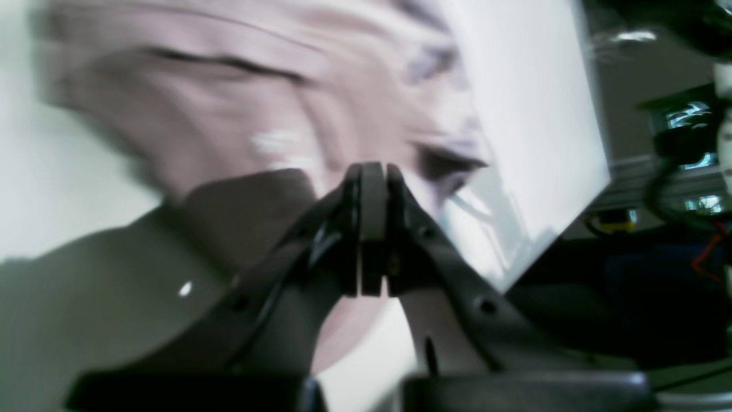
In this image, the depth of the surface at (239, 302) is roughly 63 millimeters.
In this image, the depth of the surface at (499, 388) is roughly 39 millimeters.
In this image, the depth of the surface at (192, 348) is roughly 52 millimeters.
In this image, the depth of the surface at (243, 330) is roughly 55 millimeters.
